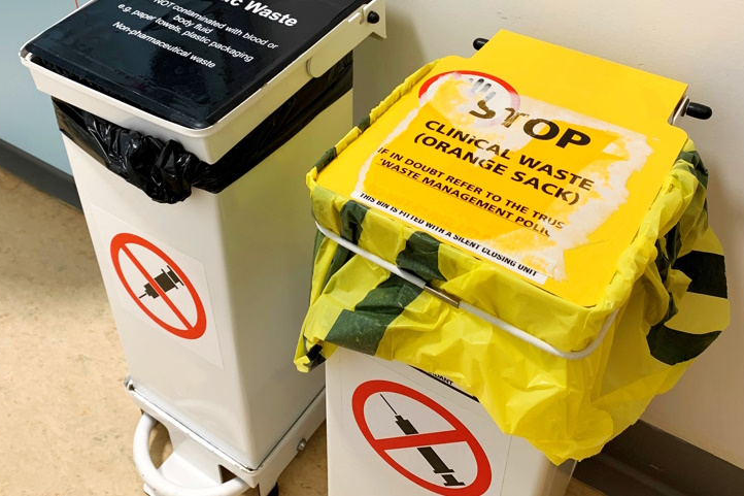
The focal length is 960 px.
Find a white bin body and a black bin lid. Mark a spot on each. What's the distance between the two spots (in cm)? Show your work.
White bin body: at (228, 290), depth ≈ 107.9 cm
Black bin lid: at (210, 24), depth ≈ 106.1 cm
Gap across the image ≈ 29.6 cm
Depth gap = 107.9 - 106.1 = 1.8 cm
Distance = sqrt(gap across the image^2 + depth gap^2) = sqrt(29.6^2 + 1.8^2) = 29.7 cm
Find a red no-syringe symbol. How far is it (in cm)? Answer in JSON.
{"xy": [158, 286], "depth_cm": 116.8}
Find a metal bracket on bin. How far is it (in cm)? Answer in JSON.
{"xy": [468, 306], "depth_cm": 87.7}
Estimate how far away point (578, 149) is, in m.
0.946
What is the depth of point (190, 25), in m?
1.060
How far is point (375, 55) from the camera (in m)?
1.279
